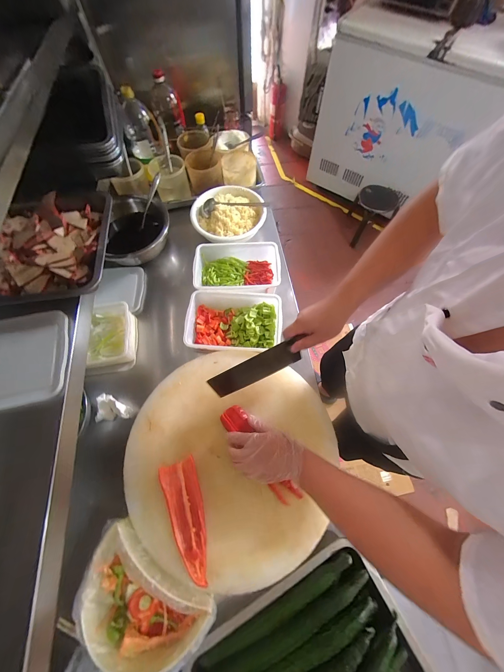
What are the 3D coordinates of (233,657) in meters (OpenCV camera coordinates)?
(-0.033, 0.584, 0.421)

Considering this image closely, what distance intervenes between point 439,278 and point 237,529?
0.550 metres

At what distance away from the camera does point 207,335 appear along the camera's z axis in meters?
0.679

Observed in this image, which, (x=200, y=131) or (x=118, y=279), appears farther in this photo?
(x=200, y=131)

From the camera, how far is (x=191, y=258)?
0.946m

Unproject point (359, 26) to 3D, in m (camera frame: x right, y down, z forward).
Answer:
(0.561, -1.613, 1.207)

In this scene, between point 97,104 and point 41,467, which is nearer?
point 41,467

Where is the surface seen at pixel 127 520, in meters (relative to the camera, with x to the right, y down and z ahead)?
(-0.258, 0.382, 0.479)

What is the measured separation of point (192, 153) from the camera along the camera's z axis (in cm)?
85.9

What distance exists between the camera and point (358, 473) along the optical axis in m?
1.177

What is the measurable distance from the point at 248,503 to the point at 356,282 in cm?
49.3

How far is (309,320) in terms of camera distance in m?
0.456

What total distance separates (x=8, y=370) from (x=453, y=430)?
69.1 cm

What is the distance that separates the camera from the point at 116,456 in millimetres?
615

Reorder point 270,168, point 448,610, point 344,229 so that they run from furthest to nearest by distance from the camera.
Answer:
point 270,168 → point 344,229 → point 448,610

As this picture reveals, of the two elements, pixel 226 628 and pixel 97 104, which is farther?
pixel 97 104

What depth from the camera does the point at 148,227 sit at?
0.862m

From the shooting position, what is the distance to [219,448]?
0.527 m

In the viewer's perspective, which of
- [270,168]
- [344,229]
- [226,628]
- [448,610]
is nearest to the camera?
[448,610]

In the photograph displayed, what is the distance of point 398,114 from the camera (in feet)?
4.633

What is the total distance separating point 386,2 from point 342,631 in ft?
7.747

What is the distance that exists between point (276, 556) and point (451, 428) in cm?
41.6

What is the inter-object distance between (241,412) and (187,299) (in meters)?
0.587
